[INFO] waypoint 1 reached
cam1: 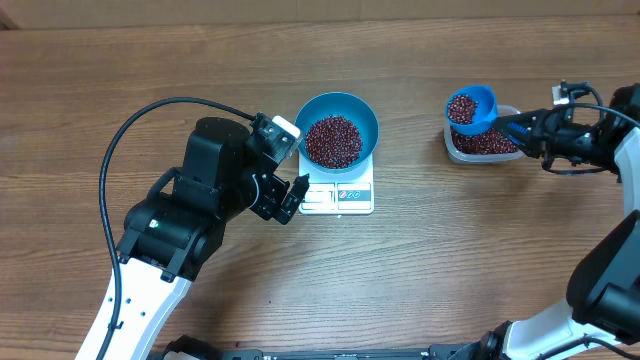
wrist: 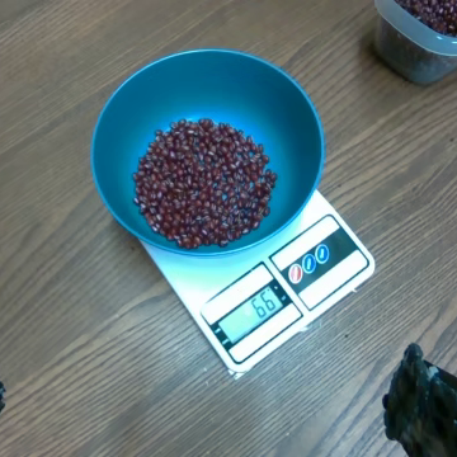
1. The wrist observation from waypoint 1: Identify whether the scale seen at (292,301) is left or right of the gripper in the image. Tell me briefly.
That's right.
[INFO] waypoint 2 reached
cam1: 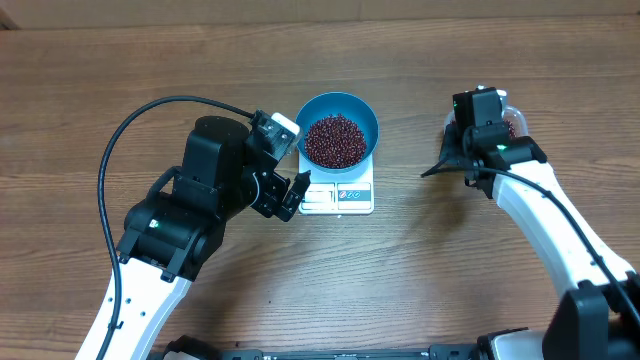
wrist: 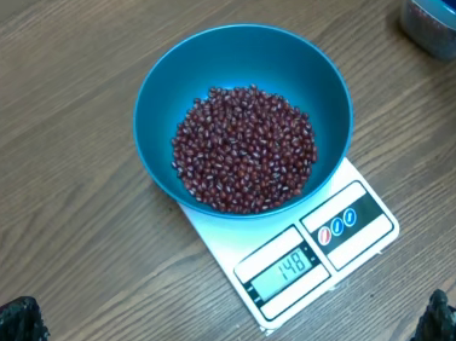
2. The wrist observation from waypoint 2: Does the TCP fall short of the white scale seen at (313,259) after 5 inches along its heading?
Yes.
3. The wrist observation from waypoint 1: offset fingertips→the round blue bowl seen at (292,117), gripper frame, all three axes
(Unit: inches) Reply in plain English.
3 inches right, 0 inches up and 10 inches forward to reach the round blue bowl seen at (292,117).
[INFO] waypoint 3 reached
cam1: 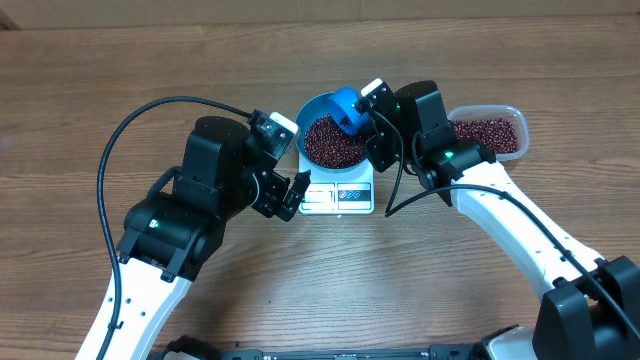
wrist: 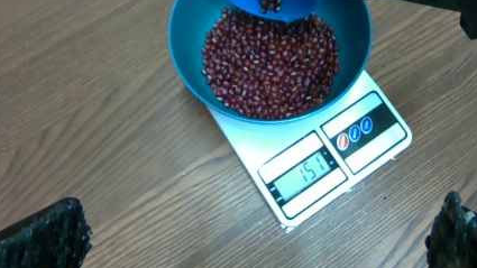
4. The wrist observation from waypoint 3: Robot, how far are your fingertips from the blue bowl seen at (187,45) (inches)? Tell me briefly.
Looks like 10 inches.
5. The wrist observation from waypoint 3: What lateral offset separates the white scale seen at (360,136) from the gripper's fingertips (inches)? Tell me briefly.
Approximately 4 inches right.
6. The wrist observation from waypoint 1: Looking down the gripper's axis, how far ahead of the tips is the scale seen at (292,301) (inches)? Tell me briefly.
8 inches forward.
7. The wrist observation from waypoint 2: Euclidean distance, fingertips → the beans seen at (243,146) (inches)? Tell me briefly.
approx 10 inches
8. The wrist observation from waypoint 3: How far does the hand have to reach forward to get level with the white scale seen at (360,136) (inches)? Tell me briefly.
9 inches.
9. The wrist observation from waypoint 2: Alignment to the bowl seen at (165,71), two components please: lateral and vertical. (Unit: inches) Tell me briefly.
Slide 2 inches left and 0 inches up.
